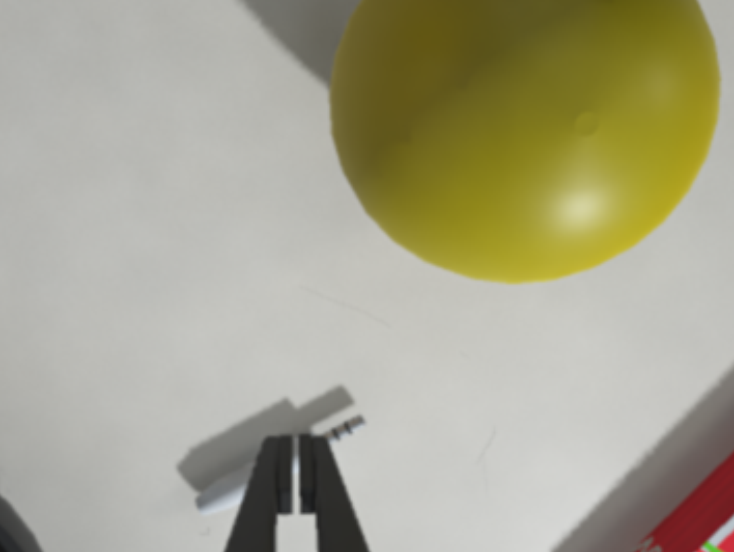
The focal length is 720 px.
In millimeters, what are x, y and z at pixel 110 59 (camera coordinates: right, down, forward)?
(-59, -50, 159)

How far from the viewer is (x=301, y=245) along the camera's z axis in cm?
17.9

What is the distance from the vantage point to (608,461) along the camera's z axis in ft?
0.691

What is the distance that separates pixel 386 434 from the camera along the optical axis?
20.0 centimetres

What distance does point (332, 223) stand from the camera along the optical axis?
179mm

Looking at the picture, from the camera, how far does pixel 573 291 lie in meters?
0.193

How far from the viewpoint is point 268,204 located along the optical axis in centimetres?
17.5

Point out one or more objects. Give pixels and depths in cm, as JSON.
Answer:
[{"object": "plug", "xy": [235, 480], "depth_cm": 19.1}, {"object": "ball", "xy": [525, 94], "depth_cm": 10.6}]

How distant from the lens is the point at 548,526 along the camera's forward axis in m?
0.215

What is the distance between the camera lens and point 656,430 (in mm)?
209
